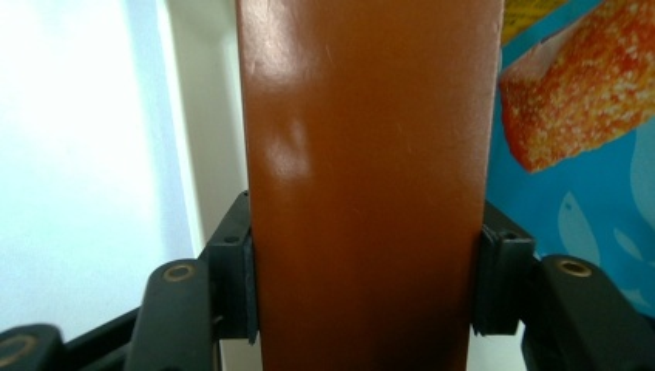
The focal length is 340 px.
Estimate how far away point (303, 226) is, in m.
0.071
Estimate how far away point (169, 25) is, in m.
0.124
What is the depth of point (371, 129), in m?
0.069
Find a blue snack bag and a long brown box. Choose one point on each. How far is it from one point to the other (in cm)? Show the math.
Blue snack bag: pixel (595, 178), depth ≈ 10.6 cm
Long brown box: pixel (363, 155), depth ≈ 6.9 cm
Gap across the image ≈ 7.8 cm
Depth gap = 10.6 - 6.9 = 3.7 cm
Total distance = sqrt(gap across the image^2 + depth gap^2) = sqrt(7.8^2 + 3.7^2) = 8.6 cm
